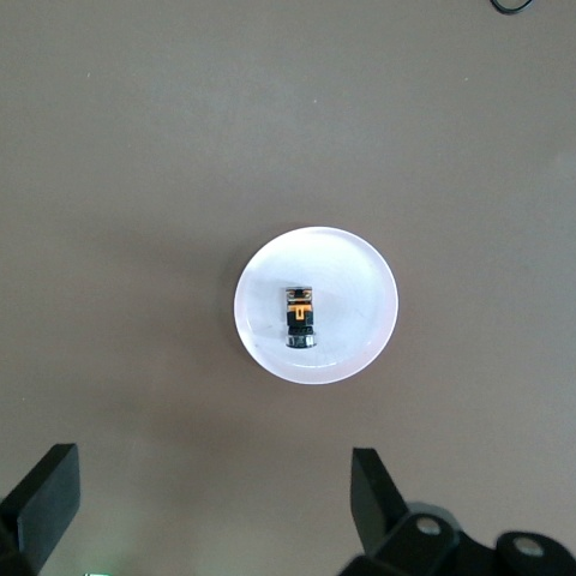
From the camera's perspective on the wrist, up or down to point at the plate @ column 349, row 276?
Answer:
up
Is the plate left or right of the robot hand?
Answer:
right
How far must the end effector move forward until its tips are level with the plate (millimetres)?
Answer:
372
